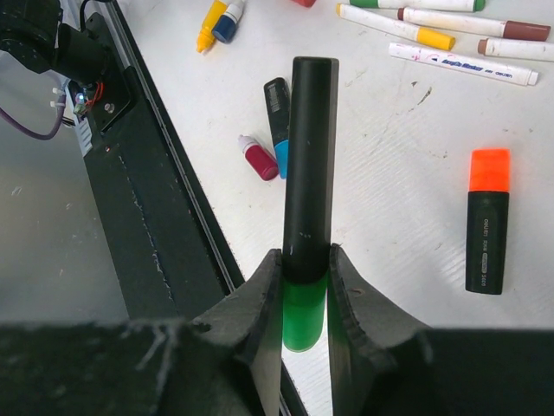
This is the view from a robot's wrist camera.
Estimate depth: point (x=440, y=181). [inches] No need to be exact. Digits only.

11

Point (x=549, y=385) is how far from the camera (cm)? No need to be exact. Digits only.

3

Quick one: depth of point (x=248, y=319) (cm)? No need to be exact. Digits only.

8

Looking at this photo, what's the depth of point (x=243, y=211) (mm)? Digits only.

382

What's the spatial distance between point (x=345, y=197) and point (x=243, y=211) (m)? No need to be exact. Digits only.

0.11

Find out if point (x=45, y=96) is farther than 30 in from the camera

no

